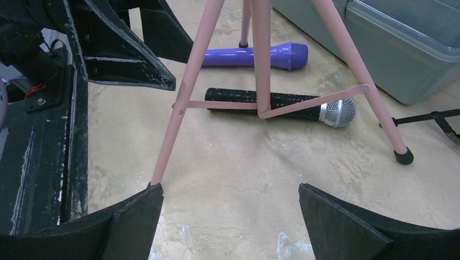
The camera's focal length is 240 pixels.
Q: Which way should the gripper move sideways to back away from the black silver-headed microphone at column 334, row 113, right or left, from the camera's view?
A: Left
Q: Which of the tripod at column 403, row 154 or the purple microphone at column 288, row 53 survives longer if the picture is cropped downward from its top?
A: The tripod
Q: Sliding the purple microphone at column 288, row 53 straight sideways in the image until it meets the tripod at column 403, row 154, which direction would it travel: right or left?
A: Right
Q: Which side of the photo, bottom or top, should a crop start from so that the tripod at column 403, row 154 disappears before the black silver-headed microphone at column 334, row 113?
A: Bottom
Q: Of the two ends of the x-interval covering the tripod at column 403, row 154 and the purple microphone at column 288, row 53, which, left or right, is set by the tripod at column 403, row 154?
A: Right
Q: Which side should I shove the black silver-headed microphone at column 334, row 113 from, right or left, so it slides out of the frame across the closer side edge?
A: Left
